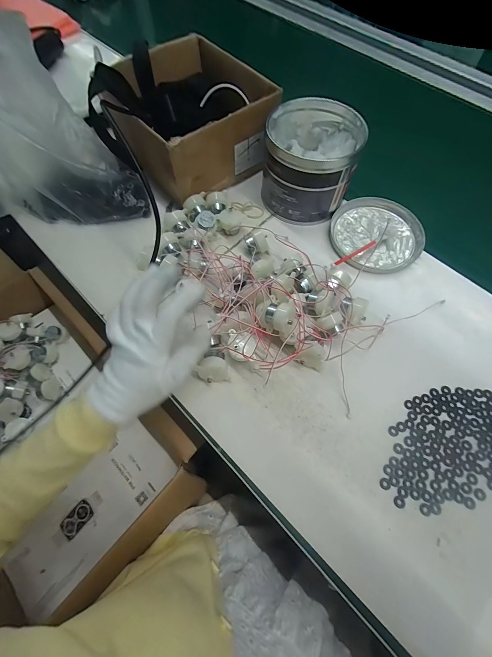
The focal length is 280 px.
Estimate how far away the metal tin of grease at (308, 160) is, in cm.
40.6
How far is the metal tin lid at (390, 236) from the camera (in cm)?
41.4
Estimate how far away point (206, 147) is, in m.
0.392
